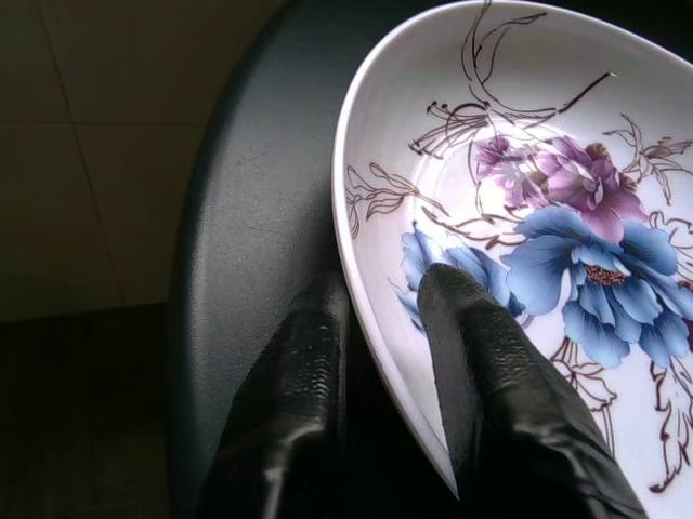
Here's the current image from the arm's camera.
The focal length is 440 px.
Compared with the point at 187,401, the point at 640,63 is farther from the lens by 0.07 m.
Compared with the point at 180,337, the point at 90,156 is farther from the lens by 0.34 m.
Compared with the point at 387,152, the point at 664,101 is farther from the lens by 0.03 m.
The point at 180,337 and the point at 90,156 are 0.42 m apart.
From where the picture was taken, the point at 104,215 is about 0.54 m away.
The 3D distance between the point at 104,215 and the point at 640,63 comes to 0.56 m.
The direct distance between the point at 387,152 and the point at 664,101 works out to 0.13 m.
